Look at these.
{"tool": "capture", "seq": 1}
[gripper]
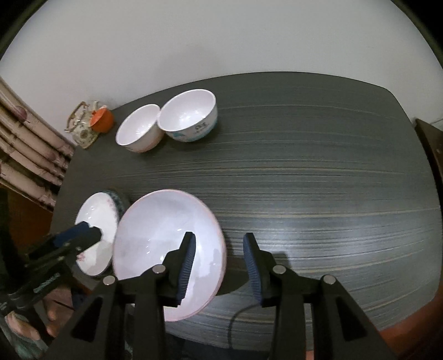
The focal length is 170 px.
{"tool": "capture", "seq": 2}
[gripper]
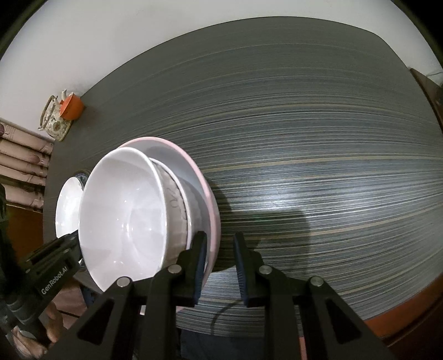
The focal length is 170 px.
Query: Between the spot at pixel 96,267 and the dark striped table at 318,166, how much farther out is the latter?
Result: 4 centimetres
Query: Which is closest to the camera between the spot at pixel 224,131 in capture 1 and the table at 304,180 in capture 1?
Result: the table at 304,180 in capture 1
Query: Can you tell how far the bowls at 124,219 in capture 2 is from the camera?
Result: 15 centimetres
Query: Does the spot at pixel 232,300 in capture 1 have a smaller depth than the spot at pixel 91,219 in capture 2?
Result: nope
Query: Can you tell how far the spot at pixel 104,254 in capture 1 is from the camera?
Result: 26 centimetres
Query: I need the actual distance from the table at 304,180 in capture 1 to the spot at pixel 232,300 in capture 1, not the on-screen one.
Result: 20 centimetres
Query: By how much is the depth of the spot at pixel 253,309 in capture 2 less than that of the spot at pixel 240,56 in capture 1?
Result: 19 centimetres
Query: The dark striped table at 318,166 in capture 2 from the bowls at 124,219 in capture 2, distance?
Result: 20 centimetres
